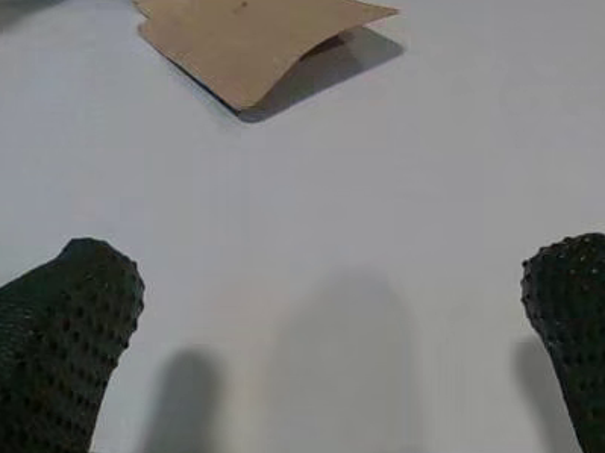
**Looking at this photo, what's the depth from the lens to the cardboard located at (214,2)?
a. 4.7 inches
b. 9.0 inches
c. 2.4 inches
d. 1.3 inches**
b

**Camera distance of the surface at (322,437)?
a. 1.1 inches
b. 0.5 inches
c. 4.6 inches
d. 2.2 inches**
c

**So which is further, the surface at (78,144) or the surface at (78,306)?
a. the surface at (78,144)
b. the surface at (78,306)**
a

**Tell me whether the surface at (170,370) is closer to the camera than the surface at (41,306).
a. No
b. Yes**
a

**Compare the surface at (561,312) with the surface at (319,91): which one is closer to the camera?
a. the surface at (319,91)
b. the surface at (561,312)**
b

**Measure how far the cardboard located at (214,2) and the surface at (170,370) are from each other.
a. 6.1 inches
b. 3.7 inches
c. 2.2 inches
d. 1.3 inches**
a

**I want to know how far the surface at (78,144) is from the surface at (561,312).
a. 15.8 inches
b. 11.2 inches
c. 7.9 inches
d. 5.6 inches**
d

